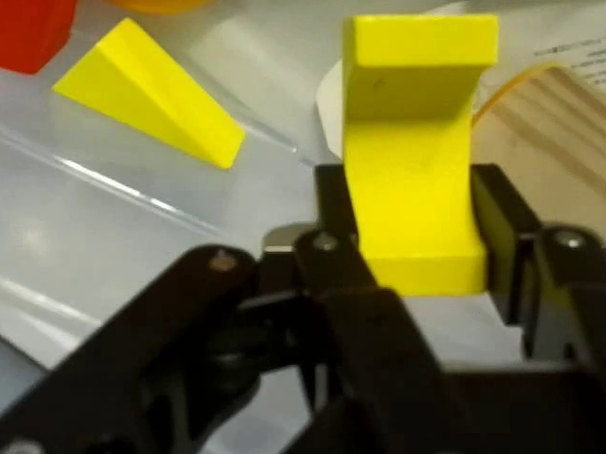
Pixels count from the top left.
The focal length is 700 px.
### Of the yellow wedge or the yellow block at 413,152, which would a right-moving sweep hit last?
the yellow block

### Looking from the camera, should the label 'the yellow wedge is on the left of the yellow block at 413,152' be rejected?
no

